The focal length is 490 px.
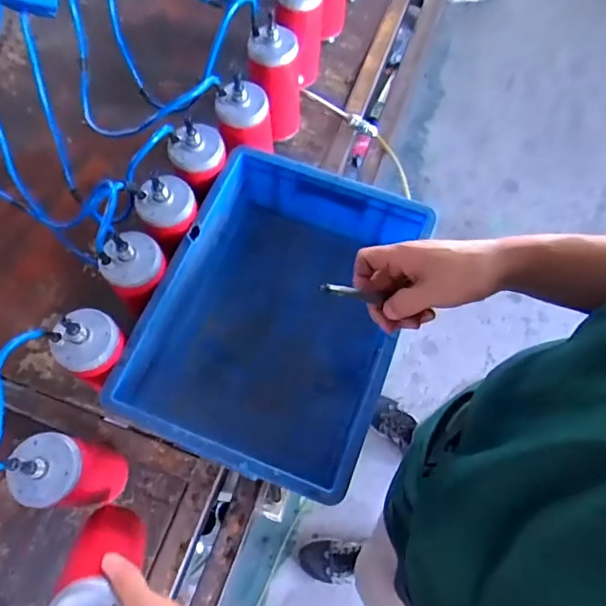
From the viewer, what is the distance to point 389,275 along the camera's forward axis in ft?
1.645

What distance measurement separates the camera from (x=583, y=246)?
0.452 metres

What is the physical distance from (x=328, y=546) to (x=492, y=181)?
128.8 centimetres

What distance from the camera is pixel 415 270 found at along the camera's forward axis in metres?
0.483

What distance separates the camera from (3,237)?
0.760 m

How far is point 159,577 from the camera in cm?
61.0

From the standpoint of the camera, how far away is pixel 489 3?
2.038 metres

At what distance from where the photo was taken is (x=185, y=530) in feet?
2.075

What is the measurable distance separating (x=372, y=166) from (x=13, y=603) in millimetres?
819

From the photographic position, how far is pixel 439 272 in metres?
0.470

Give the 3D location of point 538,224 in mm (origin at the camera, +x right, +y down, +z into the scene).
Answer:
(813, -271, 1740)

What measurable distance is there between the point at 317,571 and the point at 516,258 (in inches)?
44.26

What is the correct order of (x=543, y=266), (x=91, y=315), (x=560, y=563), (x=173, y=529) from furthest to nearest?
(x=173, y=529), (x=91, y=315), (x=543, y=266), (x=560, y=563)

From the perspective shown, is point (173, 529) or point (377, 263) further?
point (173, 529)

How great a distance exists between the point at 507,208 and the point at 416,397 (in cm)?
75.5

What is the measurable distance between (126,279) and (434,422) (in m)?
0.393

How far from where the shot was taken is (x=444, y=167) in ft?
5.664

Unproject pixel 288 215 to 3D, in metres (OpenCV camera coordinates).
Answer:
(-0.022, -0.135, 0.763)

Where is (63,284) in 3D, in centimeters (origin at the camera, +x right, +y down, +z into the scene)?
(-37.9, -2.9, 76.6)

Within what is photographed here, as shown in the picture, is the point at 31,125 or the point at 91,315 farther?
the point at 31,125

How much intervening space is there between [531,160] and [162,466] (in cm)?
168.6

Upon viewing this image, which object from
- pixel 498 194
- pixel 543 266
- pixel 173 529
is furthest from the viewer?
pixel 498 194

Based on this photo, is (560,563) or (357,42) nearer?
(560,563)
